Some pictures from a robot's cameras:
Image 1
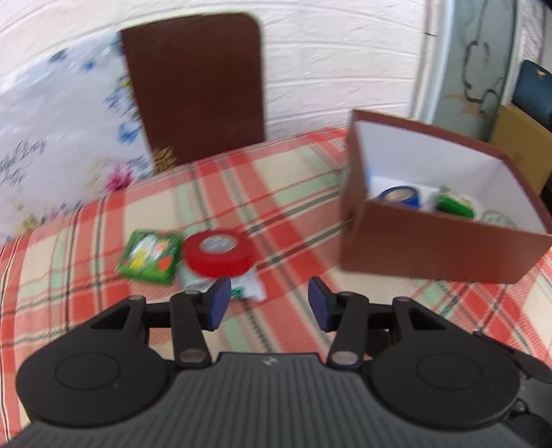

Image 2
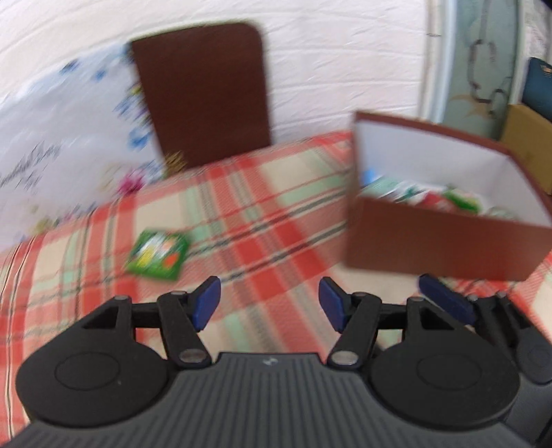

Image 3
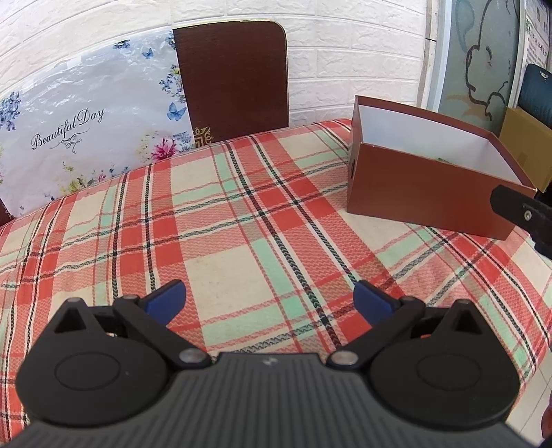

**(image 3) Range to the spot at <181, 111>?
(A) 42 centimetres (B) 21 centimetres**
(A) 42 centimetres

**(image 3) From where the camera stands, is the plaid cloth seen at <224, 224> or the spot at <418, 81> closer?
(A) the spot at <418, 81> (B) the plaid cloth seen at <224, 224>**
(B) the plaid cloth seen at <224, 224>

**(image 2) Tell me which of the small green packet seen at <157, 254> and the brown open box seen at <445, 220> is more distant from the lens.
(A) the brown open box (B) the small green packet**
(B) the small green packet

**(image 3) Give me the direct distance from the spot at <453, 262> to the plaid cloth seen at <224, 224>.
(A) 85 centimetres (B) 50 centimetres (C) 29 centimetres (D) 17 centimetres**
(C) 29 centimetres

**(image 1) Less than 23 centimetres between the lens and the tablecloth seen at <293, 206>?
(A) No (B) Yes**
(A) No

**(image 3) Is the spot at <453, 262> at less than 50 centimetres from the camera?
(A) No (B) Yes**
(B) Yes

